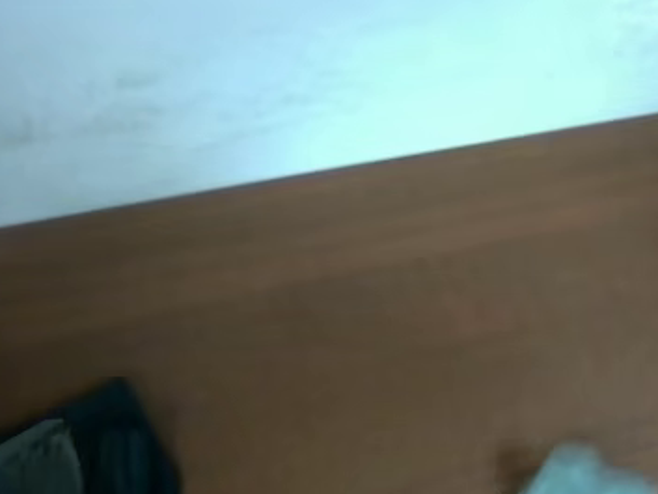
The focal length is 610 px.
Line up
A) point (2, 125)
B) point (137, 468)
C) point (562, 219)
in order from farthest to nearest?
point (562, 219) > point (2, 125) > point (137, 468)

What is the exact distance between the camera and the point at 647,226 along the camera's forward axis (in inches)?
26.85

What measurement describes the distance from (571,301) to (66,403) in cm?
51.0

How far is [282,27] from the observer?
563mm

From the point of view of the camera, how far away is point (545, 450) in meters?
0.542

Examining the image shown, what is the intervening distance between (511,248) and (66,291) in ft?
1.573

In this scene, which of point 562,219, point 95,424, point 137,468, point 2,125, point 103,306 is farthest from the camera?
point 562,219

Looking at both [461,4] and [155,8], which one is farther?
[461,4]

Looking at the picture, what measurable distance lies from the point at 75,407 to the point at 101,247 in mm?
186

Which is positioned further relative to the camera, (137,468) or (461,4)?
(461,4)

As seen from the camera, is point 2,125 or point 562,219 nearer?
point 2,125

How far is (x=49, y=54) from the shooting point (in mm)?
538

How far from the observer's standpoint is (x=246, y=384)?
0.587 metres

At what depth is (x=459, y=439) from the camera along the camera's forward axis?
0.551 metres

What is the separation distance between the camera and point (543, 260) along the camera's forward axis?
2.164 ft

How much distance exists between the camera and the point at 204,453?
1.807ft

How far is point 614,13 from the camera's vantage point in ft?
2.070

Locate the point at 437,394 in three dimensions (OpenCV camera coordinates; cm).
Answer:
(10.5, 14.1, 57.5)

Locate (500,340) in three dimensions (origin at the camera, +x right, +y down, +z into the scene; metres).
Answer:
(0.175, 0.095, 0.605)

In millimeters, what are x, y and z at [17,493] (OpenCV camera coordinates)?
(-41, 32, 83)

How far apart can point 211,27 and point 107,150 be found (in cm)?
18.1

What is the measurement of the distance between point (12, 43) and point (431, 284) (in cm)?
44.7

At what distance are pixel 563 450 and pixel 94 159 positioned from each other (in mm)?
546
